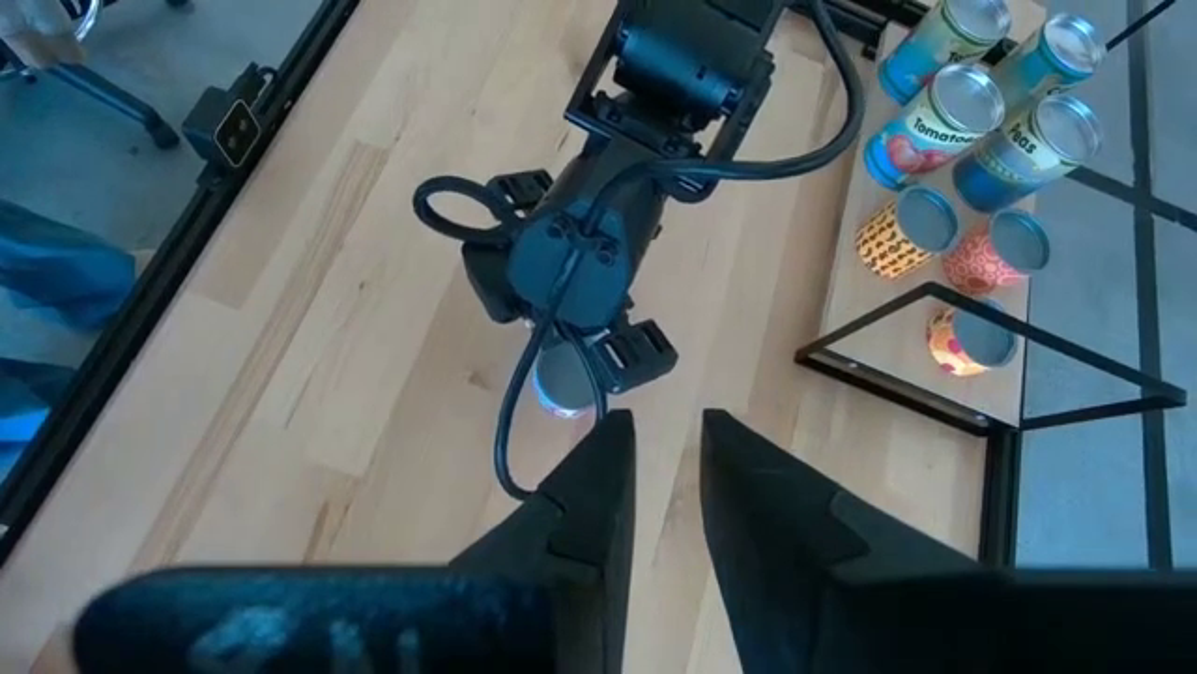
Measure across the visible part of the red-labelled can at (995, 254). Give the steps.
True span ≈ 5.8 cm
Edge pixels: (980, 227), (1012, 284)
Span in pixels = √((1012 − 980)² + (284 − 227)²) = 65 px
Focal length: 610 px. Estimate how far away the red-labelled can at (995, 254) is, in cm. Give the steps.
Distance from the camera = focal length × true span ÷ span in pixels = 610 × 5.8 ÷ 65 = 54.4 cm
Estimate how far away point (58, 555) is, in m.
0.406
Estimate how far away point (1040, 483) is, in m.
1.543
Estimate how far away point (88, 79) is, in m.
1.243
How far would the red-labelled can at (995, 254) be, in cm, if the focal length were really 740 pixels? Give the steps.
Distance from the camera = focal length × true span ÷ span in pixels = 740 × 5.8 ÷ 65 = 66.0 cm
